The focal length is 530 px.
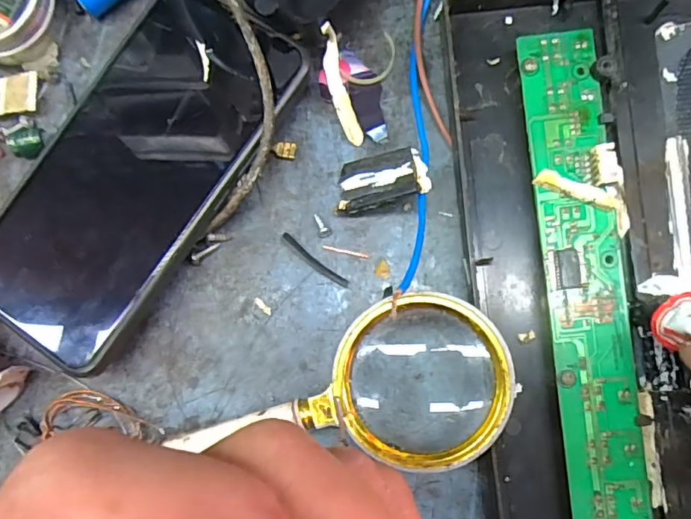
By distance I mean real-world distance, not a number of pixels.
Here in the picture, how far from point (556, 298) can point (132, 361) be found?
18.1 centimetres

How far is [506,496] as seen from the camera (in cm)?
20.6

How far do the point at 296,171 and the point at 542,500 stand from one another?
17.5cm

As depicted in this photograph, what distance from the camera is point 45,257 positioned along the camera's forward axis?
0.219 metres

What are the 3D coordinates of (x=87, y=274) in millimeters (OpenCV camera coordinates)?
(-103, 7, 213)

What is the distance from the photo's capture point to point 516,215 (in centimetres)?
22.4

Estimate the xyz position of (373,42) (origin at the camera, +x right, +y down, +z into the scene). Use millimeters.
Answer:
(13, -94, 247)

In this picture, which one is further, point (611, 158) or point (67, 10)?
point (67, 10)

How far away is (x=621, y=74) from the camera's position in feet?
0.750

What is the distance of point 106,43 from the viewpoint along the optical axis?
25.4 centimetres

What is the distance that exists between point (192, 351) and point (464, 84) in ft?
0.538

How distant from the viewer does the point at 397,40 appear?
24.7 centimetres

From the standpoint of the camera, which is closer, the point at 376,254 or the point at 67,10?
the point at 376,254

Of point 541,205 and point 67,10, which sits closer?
point 541,205

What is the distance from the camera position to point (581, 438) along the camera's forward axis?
0.646 ft

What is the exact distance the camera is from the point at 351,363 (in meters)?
0.203

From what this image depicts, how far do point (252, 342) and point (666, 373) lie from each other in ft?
0.571

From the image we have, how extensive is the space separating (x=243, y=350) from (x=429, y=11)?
0.169 m

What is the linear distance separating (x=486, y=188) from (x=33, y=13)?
202 mm

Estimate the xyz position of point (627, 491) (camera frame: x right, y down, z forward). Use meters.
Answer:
(0.110, 0.091, 0.192)

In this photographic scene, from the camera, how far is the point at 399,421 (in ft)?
0.707
